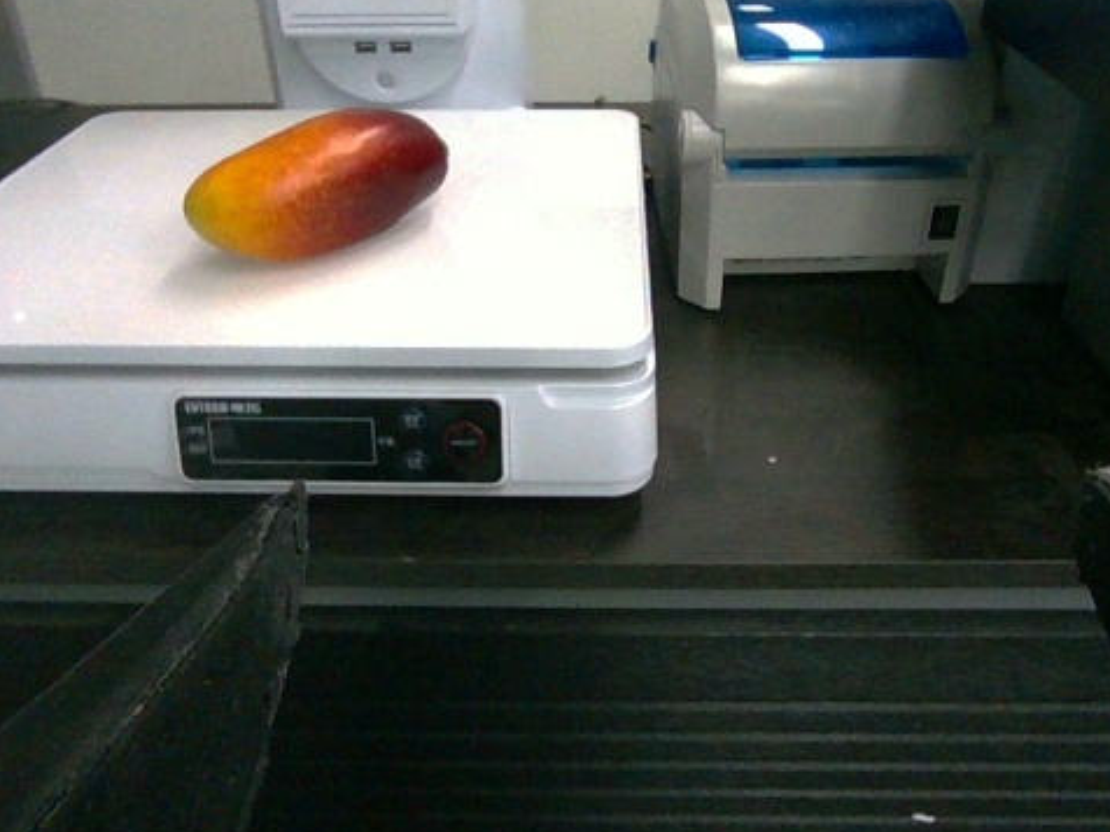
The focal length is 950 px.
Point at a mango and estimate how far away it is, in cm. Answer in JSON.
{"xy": [315, 180], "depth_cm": 40.2}
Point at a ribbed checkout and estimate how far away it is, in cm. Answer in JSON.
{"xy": [693, 707], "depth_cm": 41.9}
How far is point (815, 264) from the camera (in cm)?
56.3
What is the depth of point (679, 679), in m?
0.41
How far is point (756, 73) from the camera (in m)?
0.49
